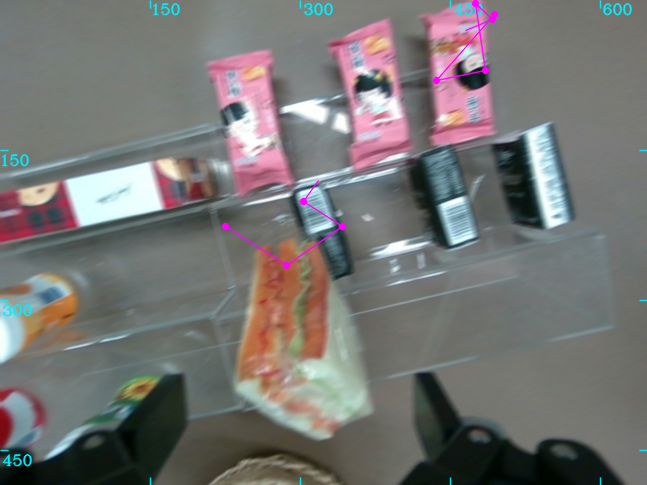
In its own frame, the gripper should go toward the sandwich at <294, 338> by 7mm to the left and 1mm up.
